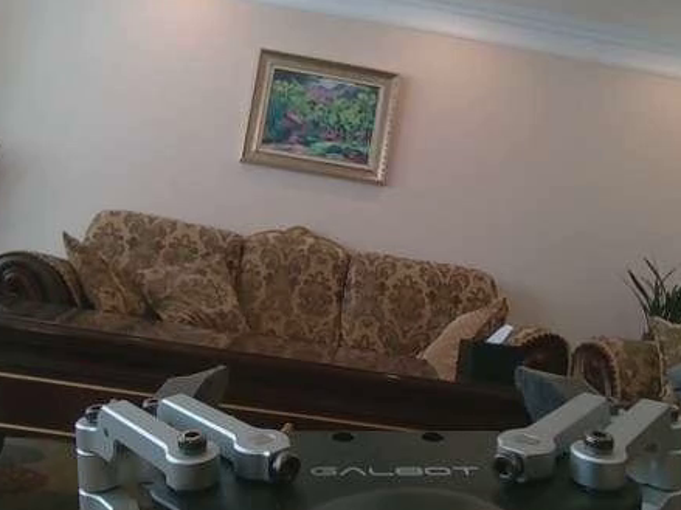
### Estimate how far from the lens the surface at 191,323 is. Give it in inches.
101.2 in

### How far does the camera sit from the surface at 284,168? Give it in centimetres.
339.5 cm

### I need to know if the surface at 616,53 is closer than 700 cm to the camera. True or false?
true

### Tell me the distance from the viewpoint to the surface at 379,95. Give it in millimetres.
3461 mm

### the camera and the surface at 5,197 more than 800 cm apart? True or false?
false

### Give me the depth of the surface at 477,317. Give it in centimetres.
267.0 cm

